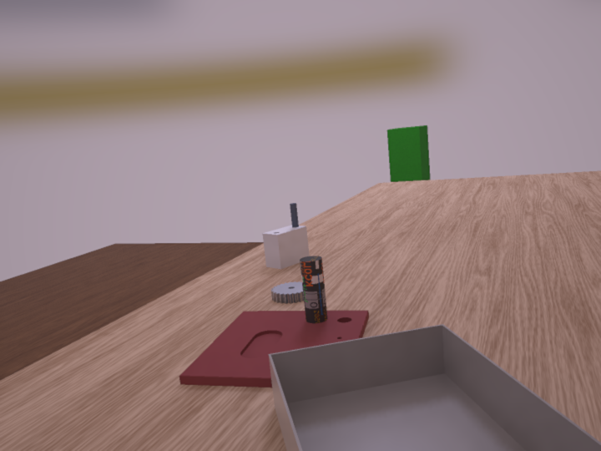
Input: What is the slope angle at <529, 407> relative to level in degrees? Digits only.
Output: 90
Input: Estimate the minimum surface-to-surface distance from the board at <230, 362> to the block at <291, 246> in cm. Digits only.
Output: 19.6
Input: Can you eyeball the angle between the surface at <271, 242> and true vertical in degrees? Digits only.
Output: 0
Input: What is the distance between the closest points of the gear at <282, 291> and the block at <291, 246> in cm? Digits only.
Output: 11.2
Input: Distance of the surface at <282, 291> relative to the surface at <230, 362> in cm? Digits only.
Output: 17.9
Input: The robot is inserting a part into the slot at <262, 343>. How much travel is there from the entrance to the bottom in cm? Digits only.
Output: 0.4
